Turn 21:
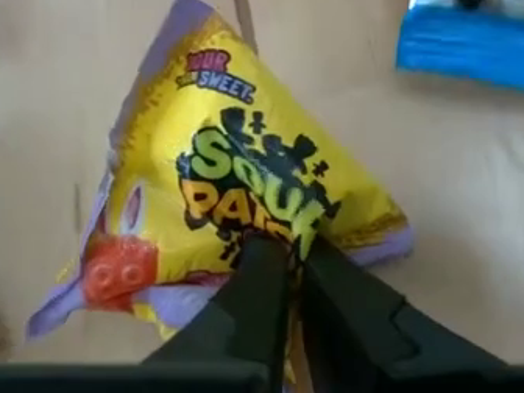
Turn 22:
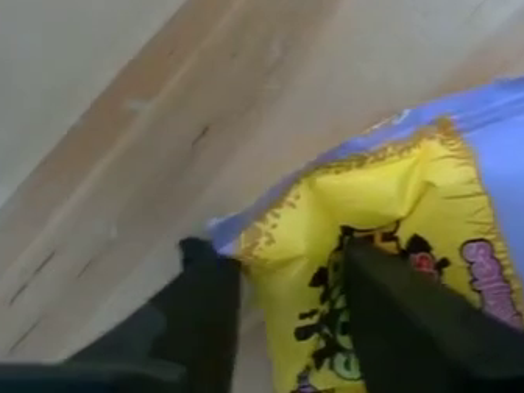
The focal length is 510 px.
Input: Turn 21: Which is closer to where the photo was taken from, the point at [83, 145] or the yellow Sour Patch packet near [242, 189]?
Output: yellow Sour Patch packet near [242, 189]
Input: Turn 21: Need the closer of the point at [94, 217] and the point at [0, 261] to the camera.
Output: point at [94, 217]
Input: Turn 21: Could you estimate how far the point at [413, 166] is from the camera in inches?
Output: 4
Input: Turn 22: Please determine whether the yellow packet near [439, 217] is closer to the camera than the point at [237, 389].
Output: yes
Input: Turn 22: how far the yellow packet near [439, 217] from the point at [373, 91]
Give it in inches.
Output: 1
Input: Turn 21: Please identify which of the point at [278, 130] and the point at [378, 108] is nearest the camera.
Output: point at [278, 130]
